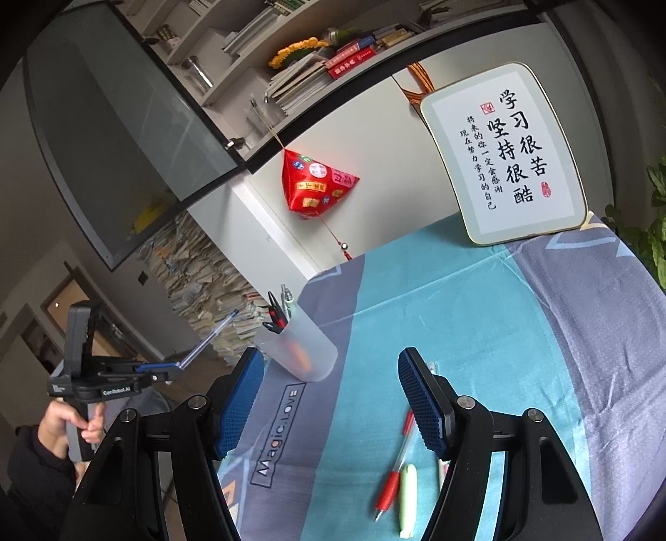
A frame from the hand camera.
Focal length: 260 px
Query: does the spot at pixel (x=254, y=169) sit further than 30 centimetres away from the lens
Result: Yes
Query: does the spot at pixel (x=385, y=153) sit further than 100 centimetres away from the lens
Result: No
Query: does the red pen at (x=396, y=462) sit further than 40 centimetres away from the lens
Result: No
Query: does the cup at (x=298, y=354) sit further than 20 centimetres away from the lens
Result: Yes
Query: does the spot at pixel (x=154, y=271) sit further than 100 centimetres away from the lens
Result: Yes
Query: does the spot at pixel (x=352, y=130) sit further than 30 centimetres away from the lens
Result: Yes
